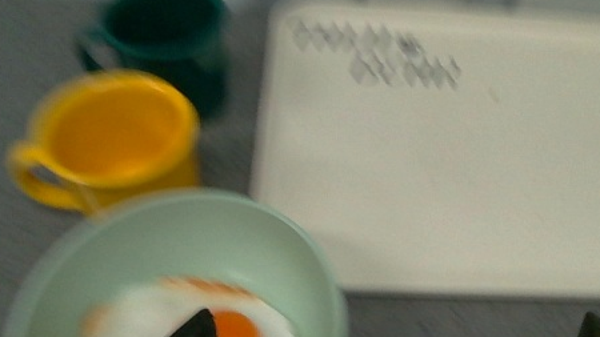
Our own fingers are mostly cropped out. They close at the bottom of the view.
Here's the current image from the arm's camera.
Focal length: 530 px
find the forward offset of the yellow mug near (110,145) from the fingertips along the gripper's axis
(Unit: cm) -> About 20.2 centimetres along the axis.
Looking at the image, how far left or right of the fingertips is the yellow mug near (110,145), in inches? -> From here, 5.5 inches to the left.
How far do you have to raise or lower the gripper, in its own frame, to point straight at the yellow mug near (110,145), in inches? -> Move the gripper 1.5 inches down.
